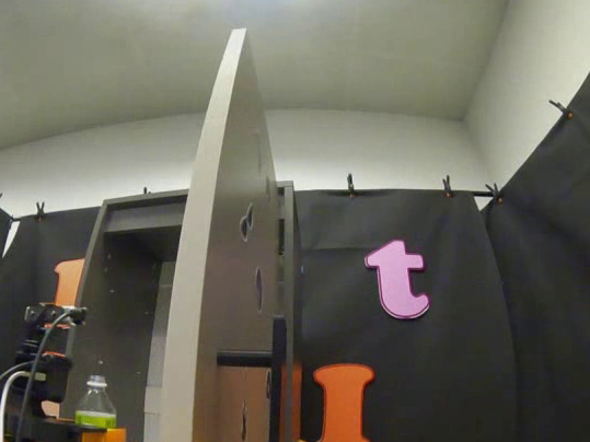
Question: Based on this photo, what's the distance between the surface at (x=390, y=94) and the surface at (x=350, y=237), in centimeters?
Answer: 173cm.

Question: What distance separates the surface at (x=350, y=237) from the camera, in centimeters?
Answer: 126cm.

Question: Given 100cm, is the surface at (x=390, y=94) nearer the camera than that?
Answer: No.

